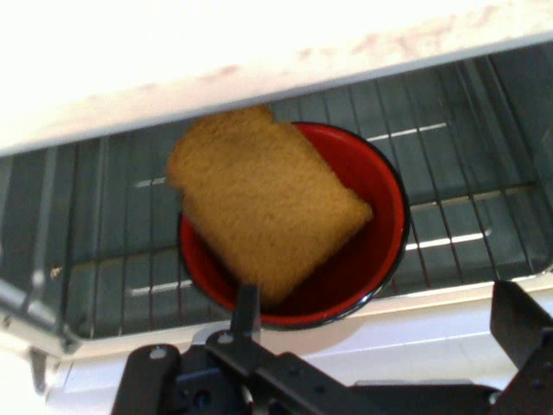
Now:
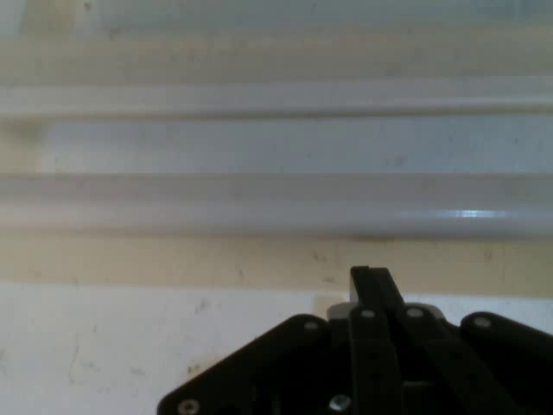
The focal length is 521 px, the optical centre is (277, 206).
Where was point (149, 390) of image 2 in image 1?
out of view
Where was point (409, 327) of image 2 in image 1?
on the gripper
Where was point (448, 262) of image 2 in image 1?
out of view
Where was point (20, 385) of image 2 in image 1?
out of view
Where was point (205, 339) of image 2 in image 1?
out of view
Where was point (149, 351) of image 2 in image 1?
out of view
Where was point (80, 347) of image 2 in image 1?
out of view
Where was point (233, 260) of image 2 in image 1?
out of view
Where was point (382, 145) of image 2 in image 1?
out of view
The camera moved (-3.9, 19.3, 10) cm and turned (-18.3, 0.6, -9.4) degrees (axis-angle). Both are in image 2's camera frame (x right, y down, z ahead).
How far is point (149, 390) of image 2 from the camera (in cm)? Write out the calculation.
In image 1: out of view, so can't triangulate
Estimated depth ≈ 29.7 cm
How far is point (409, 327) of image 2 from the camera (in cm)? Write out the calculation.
In image 1: it moves with the camera, so can't triangulate
Estimated depth ≈ 12.9 cm
